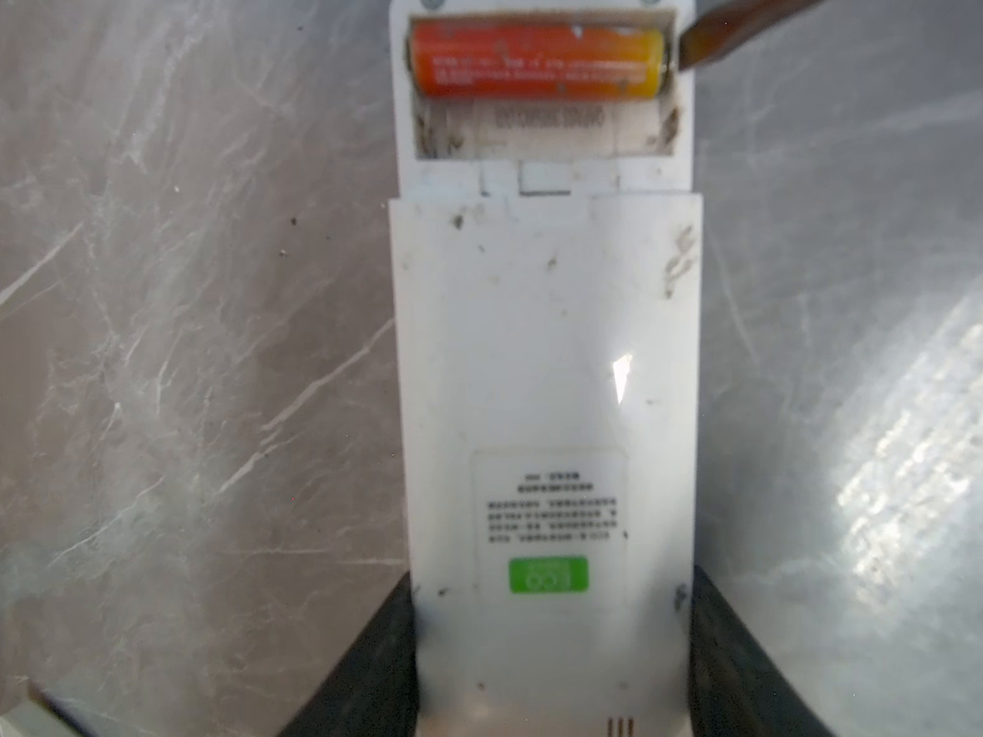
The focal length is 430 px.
### What is the length of the orange-red battery at its widest or tallest, whichever is longer? Measure in centimeters.
4.4 cm

